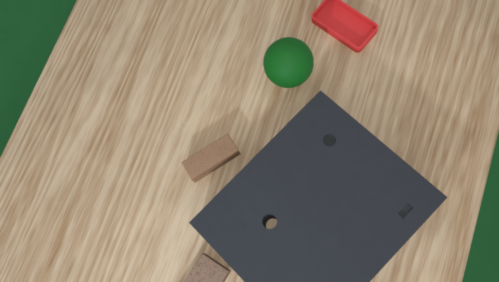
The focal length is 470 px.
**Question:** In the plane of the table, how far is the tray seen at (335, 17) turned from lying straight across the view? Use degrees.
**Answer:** around 41°

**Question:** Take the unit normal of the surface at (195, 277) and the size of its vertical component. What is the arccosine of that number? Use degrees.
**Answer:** around 0°

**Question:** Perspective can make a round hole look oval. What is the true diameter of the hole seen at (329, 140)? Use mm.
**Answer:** around 13 millimetres

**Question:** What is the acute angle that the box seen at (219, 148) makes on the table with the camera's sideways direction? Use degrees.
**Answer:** around 31°

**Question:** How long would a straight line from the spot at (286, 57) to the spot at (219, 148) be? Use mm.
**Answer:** around 123 millimetres

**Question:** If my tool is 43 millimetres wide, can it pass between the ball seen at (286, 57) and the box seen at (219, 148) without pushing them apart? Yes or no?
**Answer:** yes

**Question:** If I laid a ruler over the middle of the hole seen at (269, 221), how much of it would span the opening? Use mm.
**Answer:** around 15 millimetres

